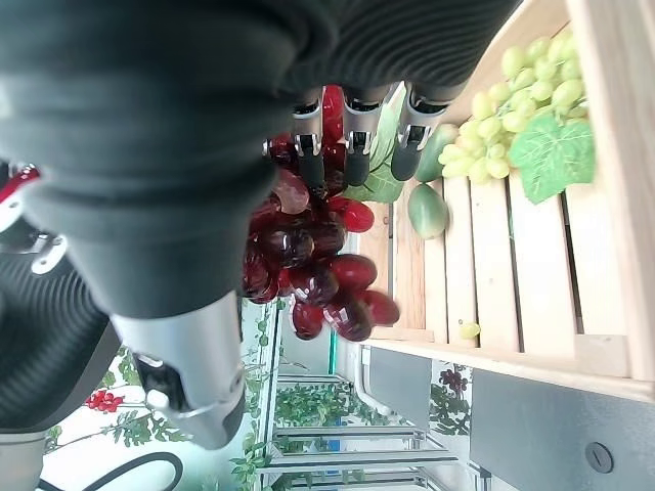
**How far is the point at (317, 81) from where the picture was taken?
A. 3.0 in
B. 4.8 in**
A

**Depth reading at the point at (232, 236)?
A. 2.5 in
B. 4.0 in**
A

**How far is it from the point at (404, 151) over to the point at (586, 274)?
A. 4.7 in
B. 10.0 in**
B

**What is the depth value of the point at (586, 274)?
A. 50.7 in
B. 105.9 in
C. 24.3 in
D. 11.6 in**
D

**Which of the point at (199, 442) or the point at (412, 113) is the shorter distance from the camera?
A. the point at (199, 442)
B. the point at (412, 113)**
A

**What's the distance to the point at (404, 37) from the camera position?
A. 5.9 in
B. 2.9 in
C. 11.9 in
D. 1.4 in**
B

